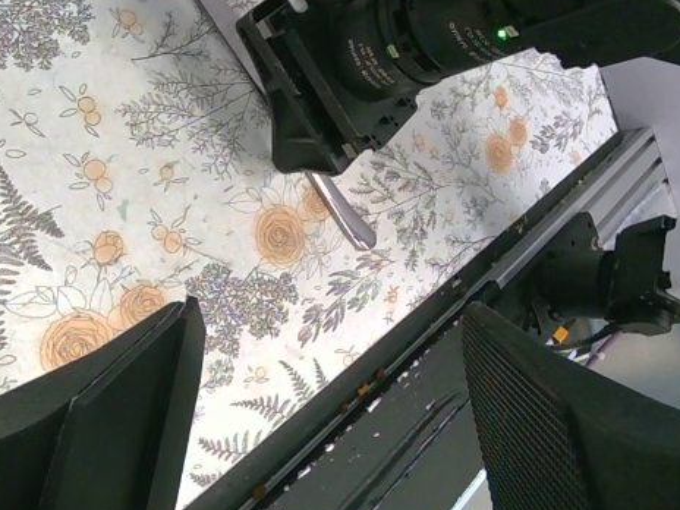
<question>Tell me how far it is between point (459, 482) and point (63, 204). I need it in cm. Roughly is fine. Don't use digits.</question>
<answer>Thirty-seven centimetres</answer>
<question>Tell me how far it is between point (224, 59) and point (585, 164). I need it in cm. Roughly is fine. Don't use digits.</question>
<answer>Forty-six centimetres</answer>
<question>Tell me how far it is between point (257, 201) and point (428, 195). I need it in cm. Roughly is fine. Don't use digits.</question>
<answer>Seventeen centimetres</answer>
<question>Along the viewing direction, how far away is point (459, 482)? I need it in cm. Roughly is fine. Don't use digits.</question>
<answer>Fifty-two centimetres</answer>
